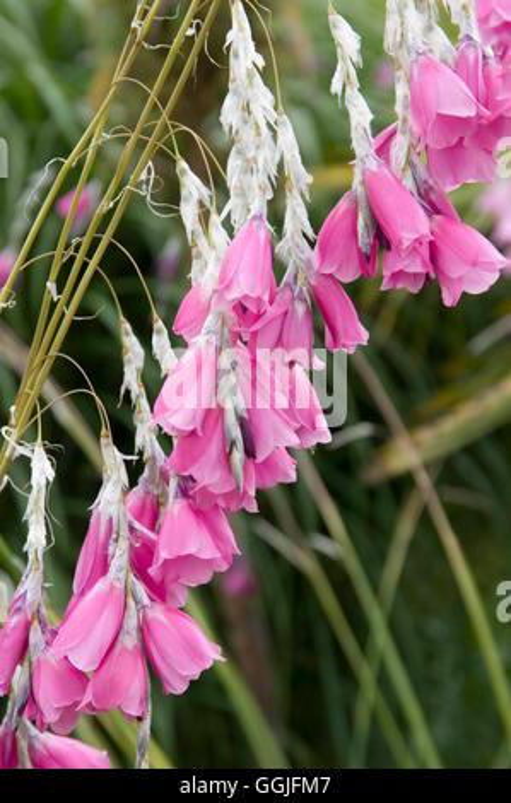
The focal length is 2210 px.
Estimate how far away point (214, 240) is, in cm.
71.1
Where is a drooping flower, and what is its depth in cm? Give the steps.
Position in the image: (122, 674)
Endpoints: (113, 709), (134, 602)
Size in the image = √((134 - 113)² + (709 - 602)²) = 109 px
Real size ≈ 3.5 cm
Distance from the camera = focal length × real size / size in the image = 2210 × 3.5 / 109 = 71.0 cm
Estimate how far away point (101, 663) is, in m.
0.71
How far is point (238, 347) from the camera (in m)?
0.69
